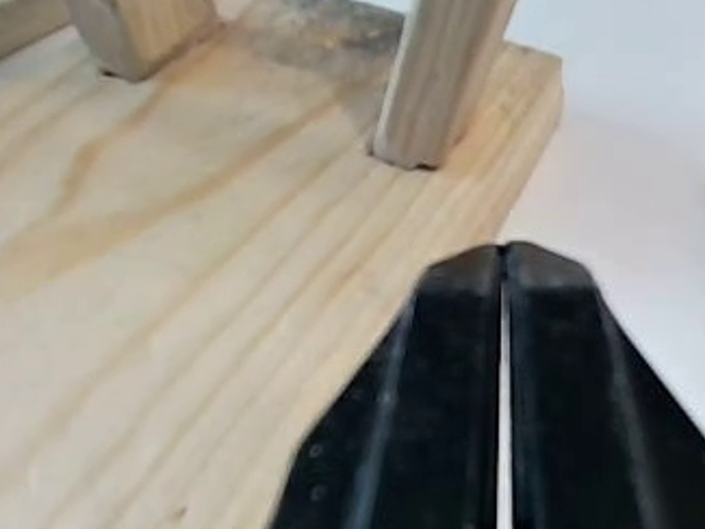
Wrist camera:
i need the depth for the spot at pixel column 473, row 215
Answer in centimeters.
15.8 cm
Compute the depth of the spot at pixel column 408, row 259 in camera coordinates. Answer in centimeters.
14.9 cm
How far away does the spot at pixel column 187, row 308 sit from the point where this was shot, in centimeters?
14.4 cm
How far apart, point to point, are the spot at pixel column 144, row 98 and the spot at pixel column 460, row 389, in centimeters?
15.7 cm
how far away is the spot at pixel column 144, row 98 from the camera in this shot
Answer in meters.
0.196 m
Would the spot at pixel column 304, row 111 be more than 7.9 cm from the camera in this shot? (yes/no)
Yes
